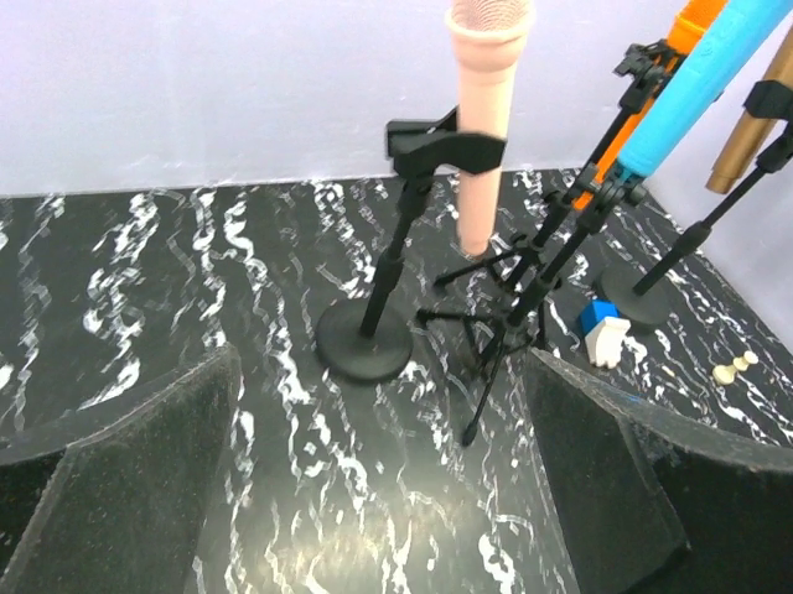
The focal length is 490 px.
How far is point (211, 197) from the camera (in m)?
0.629
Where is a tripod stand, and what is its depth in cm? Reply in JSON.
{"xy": [362, 334], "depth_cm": 53.2}
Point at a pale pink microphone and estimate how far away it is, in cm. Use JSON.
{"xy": [488, 30], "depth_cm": 27.5}
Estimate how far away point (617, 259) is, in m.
0.736
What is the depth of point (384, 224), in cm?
67.0
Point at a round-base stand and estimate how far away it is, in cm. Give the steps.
Pixel: (362, 359)
Opposite edges: (316, 325), (409, 356)
Apparent size = sqrt((409 - 316)^2 + (356 - 325)^2) = 98 px
True size: about 10.9 cm
Distance = focal length * true size / apparent size = 490 * 10.9 / 98 = 54.5 cm
